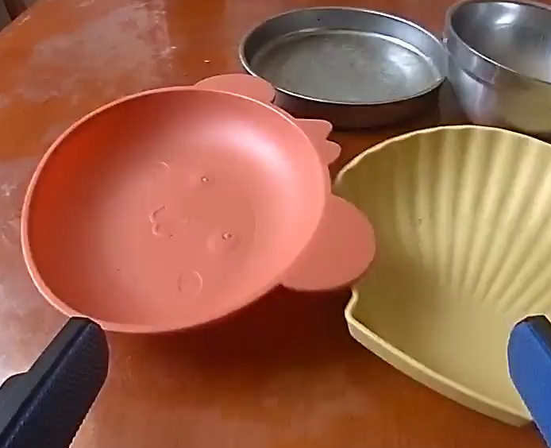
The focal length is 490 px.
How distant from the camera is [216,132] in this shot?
0.255 m

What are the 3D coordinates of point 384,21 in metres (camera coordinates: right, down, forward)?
(0.081, -0.151, 0.337)

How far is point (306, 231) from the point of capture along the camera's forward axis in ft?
0.603

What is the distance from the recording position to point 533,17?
0.852 feet

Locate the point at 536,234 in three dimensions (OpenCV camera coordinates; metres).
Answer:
(0.120, 0.007, 0.203)

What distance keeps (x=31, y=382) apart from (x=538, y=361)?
10.5 cm

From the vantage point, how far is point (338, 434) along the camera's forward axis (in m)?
0.156

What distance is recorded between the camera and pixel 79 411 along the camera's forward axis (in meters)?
0.097

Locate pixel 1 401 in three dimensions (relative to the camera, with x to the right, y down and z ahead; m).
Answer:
(-0.052, 0.035, 0.078)

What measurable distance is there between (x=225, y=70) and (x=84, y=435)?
0.254m

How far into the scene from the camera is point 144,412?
0.537 feet

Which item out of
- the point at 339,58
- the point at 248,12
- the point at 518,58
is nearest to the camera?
the point at 518,58

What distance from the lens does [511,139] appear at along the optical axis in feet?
0.716

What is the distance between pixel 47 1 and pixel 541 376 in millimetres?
573

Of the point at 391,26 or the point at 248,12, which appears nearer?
the point at 391,26

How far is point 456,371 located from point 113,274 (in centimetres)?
14.3

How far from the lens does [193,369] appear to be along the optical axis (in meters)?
0.176

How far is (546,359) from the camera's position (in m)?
0.089

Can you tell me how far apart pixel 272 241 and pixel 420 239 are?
0.214ft

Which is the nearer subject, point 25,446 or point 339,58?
point 25,446

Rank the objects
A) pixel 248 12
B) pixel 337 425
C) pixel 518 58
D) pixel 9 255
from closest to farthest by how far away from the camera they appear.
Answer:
pixel 337 425 < pixel 9 255 < pixel 518 58 < pixel 248 12

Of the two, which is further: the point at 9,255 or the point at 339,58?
the point at 339,58

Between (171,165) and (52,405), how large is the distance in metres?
0.175
